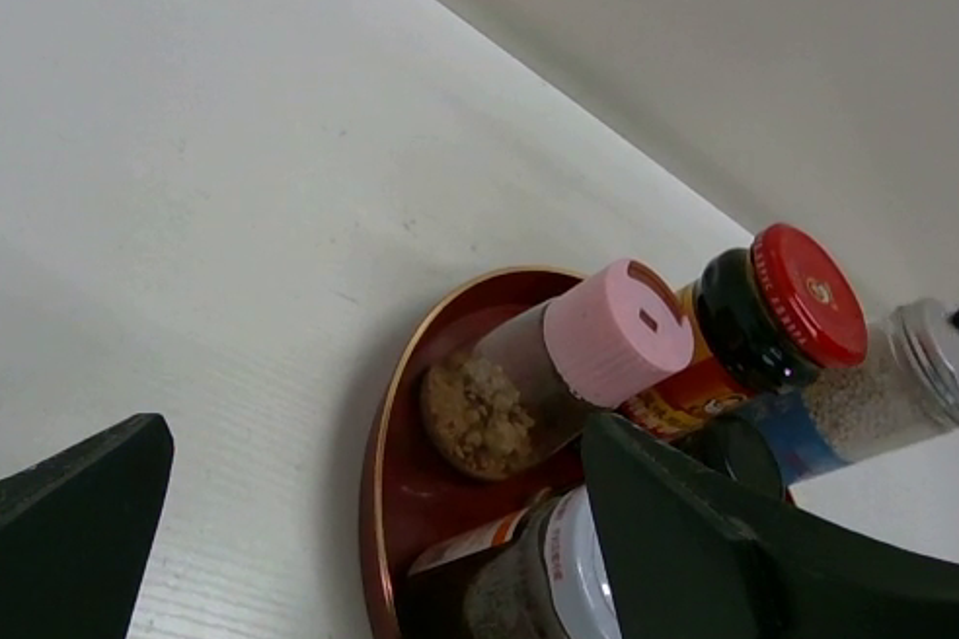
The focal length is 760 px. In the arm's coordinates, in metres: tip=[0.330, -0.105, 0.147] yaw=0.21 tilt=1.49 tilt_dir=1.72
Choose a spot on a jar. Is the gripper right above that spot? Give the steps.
Jar: pixel (568, 599)
Going straight down, the gripper lands at: (137, 592)
Error right in the picture ≈ 0.095 m
Error up in the picture ≈ -0.008 m
Picture right, in the arm's axes = (cos(yaw), sin(yaw)) = (cos(0.21), sin(0.21)) = (0.978, 0.208)
Picture up, in the arm's axes = (-sin(yaw), cos(yaw)) = (-0.208, 0.978)
Move = error right × picture right + error up × picture up = 0.095 × (0.978, 0.208) + (-0.008) × (-0.208, 0.978) = (0.095, 0.012) m
Goal = tip + move = (0.330, -0.105) + (0.095, 0.012) = (0.425, -0.093) m
Length of the move = √(0.095² + 0.012²) = 0.096 m
Lined up (within 0.02 m)? 0.096 ≥ 0.02, so no
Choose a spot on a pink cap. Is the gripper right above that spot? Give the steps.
Pink cap: pixel (616, 332)
Going straight down, the gripper lands at: (137, 592)
Error right in the picture ≈ 0.113 m
Error up in the picture ≈ 0.080 m
Picture right, in the arm's axes = (cos(yaw), sin(yaw)) = (cos(0.21), sin(0.21)) = (0.978, 0.208)
Picture up, in the arm's axes = (-sin(yaw), cos(yaw)) = (-0.208, 0.978)
Move = error right × picture right + error up × picture up = 0.113 × (0.978, 0.208) + 0.080 × (-0.208, 0.978) = (0.094, 0.102) m
Goal = tip + move = (0.330, -0.105) + (0.094, 0.102) = (0.424, -0.003) m
Length of the move = √(0.094² + 0.102²) = 0.139 m
Lined up (within 0.02 m)? 0.139 ≥ 0.02, so no
